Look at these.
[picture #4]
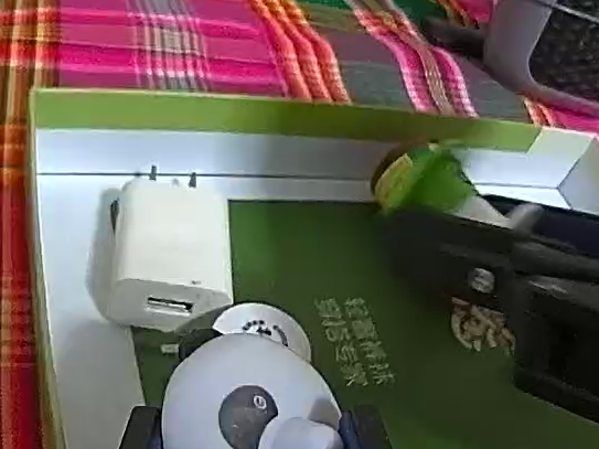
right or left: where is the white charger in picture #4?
left
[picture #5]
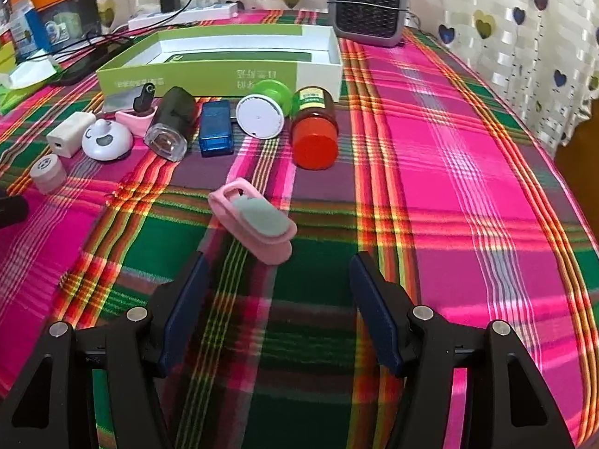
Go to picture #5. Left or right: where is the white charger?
left
